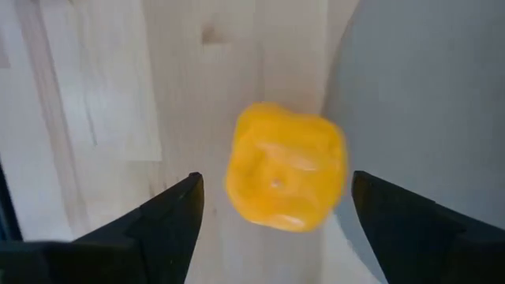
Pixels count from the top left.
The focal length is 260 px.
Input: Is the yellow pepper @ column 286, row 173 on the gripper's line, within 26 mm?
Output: yes
